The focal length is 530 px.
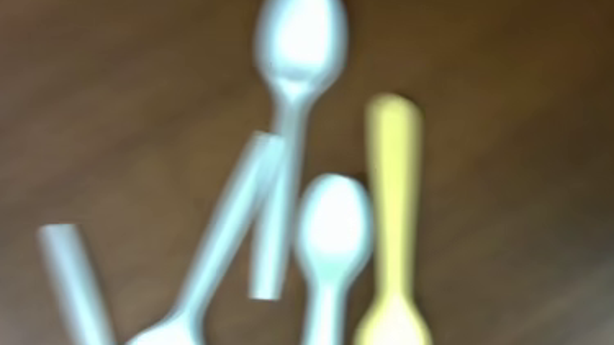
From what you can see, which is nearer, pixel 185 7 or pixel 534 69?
pixel 534 69

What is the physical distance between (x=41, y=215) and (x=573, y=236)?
0.278 m

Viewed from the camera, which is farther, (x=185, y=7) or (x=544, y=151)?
(x=185, y=7)

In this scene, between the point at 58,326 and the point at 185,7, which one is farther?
the point at 185,7

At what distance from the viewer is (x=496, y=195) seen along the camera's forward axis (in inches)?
10.73

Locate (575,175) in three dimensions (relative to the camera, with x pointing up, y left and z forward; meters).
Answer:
(-0.002, -0.144, 0.271)

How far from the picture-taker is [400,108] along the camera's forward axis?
0.280 metres

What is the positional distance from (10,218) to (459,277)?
0.234 metres

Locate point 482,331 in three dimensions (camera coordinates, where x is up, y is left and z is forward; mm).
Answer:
(-82, -90, 261)

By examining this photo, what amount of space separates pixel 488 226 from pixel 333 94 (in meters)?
0.109

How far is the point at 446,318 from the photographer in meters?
0.263

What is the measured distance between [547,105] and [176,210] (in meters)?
0.206

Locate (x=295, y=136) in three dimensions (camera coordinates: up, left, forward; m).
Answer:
(0.019, 0.005, 0.287)

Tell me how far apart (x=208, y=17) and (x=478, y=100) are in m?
0.154

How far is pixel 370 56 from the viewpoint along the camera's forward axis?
0.956 ft

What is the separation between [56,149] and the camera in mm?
295

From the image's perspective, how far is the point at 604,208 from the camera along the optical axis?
0.875ft

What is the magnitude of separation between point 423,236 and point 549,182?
0.244 feet

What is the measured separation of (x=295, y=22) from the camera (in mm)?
292

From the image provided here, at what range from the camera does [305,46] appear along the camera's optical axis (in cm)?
29.0

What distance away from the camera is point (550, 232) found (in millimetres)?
267
